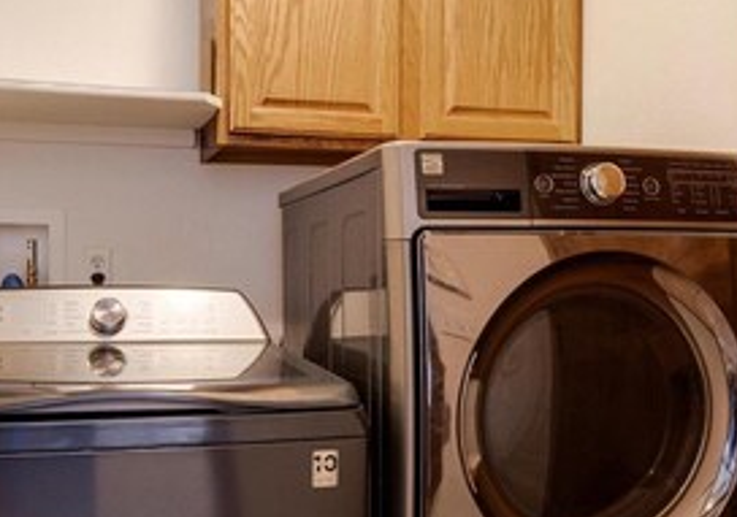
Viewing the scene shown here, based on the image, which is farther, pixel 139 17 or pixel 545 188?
pixel 139 17

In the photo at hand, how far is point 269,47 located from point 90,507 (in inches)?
44.5

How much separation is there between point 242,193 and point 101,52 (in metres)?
0.51

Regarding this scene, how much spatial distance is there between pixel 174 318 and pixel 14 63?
0.83m

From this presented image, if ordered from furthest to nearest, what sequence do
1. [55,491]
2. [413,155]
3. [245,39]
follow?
[245,39] > [413,155] > [55,491]

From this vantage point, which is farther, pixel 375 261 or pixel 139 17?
pixel 139 17

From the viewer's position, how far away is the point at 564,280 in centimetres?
143

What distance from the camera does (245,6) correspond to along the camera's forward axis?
1861 millimetres

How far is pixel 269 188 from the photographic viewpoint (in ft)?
7.33

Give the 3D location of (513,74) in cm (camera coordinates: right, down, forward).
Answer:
(34, -44, 207)

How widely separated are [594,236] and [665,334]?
9.9 inches

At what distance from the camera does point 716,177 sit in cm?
151

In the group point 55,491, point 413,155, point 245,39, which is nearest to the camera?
point 55,491

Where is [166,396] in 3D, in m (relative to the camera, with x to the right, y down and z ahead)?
(-0.30, 0.21, 1.19)

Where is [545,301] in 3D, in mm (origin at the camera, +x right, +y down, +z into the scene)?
(299, 79, 1437)

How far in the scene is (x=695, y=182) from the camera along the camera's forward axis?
1.49 meters

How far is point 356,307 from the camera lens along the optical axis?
1.53 m

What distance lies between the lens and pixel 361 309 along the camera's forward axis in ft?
4.93

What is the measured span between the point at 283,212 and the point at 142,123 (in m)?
0.42

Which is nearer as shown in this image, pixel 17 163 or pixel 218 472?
pixel 218 472

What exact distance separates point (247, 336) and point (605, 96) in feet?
3.44

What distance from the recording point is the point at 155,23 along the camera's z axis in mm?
2156

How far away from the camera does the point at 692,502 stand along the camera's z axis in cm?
147
